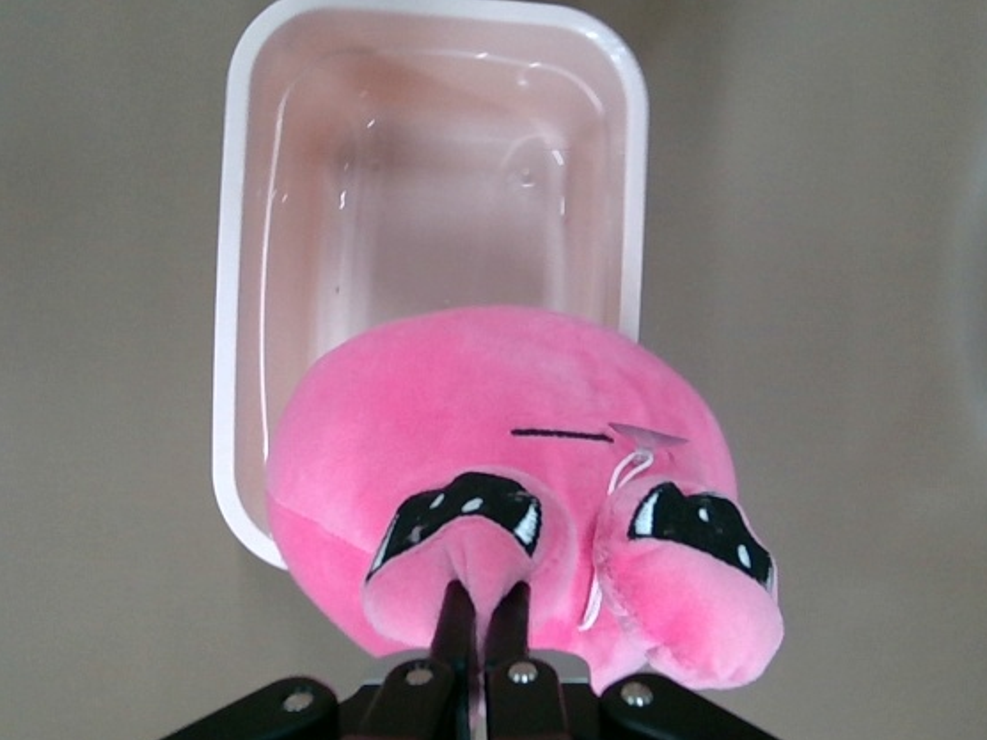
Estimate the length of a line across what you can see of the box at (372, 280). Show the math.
Actual span ≈ 23.6 cm
Edge pixels: (216, 274), (642, 291)
Apparent span = √((642 − 216)² + (291 − 274)²) = 426 px
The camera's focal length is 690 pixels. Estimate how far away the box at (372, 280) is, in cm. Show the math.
Distance = focal length × actual span / apparent span = 690 × 23.6 / 426 = 38.2 cm
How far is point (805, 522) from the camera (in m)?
0.55
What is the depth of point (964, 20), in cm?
54.4
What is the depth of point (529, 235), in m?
0.52
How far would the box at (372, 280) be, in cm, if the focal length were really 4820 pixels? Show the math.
Distance = focal length × actual span / apparent span = 4820 × 23.6 / 426 = 267.0 cm
